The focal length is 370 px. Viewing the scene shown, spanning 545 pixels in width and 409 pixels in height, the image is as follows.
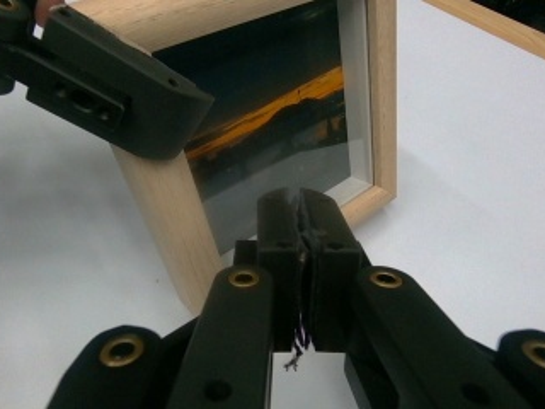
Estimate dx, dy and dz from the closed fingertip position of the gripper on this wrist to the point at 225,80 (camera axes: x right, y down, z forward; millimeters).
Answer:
(-21, -53, 19)

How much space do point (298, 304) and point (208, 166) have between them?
0.249 feet

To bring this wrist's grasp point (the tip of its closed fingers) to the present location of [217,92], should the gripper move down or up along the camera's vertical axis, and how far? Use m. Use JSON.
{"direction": "up", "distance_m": 0.048}

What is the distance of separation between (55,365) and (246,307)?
123 millimetres

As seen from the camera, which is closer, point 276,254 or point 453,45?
point 276,254

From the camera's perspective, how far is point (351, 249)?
0.245 ft

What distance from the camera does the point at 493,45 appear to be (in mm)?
326

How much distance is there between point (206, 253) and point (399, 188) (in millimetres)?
130

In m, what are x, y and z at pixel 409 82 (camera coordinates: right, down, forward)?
(0.102, -0.091, 0.281)

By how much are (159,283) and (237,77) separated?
0.097m

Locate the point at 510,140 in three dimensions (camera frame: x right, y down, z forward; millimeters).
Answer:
(155, -42, 248)

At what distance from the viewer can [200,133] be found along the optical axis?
0.133 meters

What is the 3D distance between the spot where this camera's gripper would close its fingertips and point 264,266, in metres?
0.035

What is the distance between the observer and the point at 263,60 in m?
0.138

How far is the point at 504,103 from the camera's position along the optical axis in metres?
0.274

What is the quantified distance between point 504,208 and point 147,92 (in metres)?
0.204

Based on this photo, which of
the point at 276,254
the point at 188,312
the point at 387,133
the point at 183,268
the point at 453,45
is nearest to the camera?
the point at 276,254

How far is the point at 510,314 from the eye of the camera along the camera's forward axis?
17.2 cm

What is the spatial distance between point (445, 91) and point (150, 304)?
0.822 feet

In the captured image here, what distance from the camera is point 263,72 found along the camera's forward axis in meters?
0.140

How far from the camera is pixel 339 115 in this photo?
0.570 ft

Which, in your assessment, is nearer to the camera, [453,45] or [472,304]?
[472,304]

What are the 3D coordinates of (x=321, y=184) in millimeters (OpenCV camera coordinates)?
(23, -10, 182)

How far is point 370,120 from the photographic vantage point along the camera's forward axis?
178 mm

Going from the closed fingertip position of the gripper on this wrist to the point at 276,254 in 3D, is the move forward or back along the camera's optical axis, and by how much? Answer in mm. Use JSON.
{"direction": "back", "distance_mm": 36}

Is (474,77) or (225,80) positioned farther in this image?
(474,77)

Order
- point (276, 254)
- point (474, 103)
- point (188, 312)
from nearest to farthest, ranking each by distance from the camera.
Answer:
point (276, 254), point (188, 312), point (474, 103)
